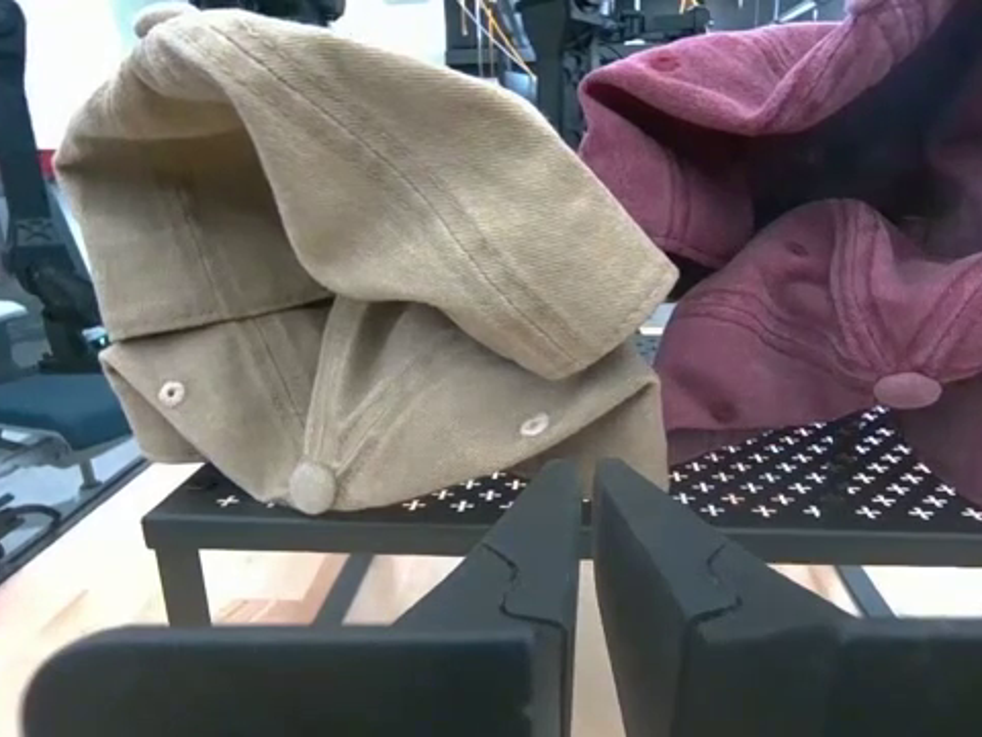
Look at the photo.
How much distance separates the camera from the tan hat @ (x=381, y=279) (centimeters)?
18.6
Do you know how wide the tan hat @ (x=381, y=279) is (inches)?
7.4
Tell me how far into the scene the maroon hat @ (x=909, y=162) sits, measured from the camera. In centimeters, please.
26.2
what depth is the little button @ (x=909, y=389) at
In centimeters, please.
22.9
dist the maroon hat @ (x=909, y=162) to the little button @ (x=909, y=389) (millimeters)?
97
